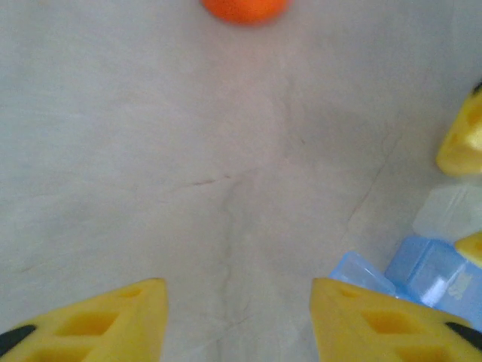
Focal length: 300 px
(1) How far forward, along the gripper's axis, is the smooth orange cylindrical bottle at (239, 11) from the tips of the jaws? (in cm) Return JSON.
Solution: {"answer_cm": 9.5}
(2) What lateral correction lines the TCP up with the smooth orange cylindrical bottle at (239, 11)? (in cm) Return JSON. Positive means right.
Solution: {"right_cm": 0.1}
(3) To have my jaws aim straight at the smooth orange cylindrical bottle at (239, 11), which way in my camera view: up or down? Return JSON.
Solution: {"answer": "up"}
